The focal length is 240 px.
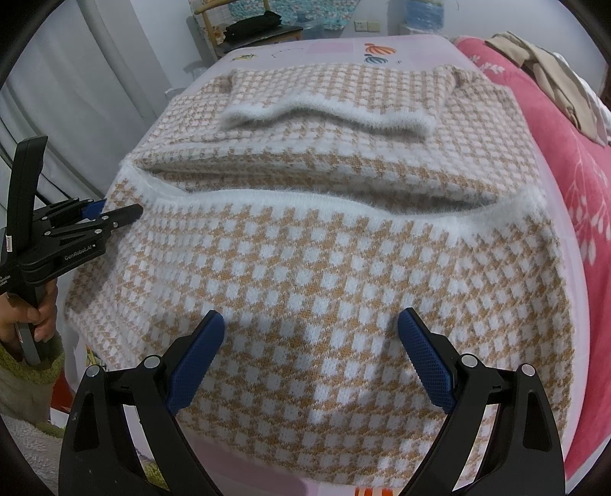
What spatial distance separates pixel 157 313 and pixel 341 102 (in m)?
0.18

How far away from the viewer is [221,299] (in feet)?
0.34

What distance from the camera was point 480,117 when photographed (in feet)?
0.45

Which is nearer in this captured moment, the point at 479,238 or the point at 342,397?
the point at 342,397

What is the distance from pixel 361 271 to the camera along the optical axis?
4.24 inches

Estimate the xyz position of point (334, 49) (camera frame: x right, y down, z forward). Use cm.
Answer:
(4.0, -38.0, 32.4)

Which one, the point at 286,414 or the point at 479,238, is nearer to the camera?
the point at 286,414

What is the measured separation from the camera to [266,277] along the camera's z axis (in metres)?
0.11

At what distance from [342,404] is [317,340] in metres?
0.03

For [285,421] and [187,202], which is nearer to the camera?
[285,421]

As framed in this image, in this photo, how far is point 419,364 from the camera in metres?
0.08

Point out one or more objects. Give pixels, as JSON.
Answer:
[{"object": "red blanket", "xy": [581, 172]}]

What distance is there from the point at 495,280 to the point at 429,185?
2.57 inches

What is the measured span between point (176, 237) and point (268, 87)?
15.9 cm

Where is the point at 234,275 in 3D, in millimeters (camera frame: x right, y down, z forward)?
(-39, 14, 108)

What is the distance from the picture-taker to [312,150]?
12.0cm

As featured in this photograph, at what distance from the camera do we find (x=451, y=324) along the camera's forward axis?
96 mm

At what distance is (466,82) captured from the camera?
154 millimetres
